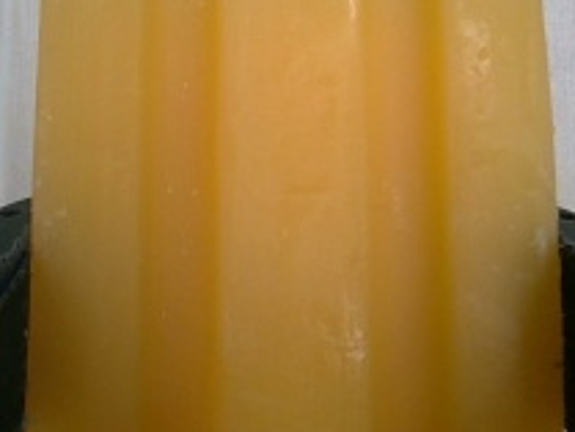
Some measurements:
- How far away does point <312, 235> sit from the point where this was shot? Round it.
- 7 centimetres
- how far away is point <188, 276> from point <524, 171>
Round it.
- 4 centimetres
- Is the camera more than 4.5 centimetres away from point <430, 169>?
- Yes
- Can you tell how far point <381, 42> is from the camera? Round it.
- 7 centimetres
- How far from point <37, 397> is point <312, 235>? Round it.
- 4 centimetres
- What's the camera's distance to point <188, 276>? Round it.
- 7 centimetres
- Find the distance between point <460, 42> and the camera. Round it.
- 8 centimetres
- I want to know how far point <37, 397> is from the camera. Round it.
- 7 centimetres
